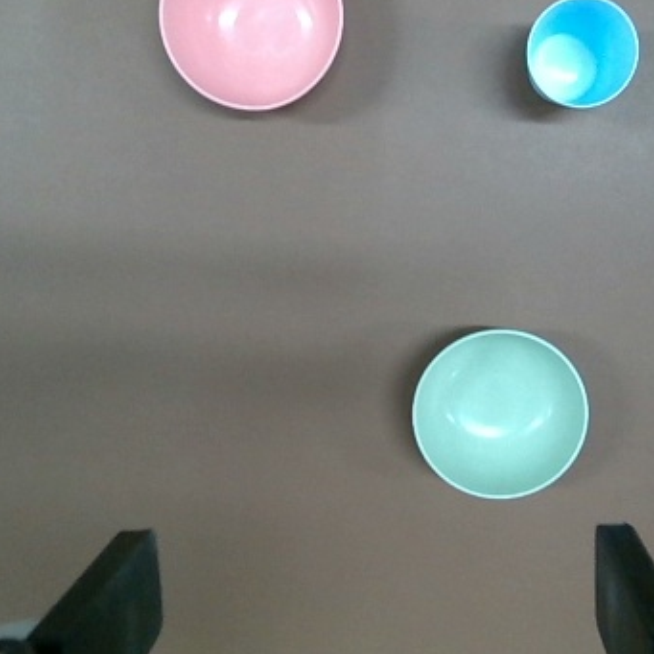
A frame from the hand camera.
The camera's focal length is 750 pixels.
Q1. To put the green bowl seen at x=503, y=407 at the image centre by turning the camera, should the camera turn right or left?
A1. right

Q2. To get the green bowl seen at x=503, y=407 out of the picture by the longest sideways route, do I slide it right or left?
A2. left

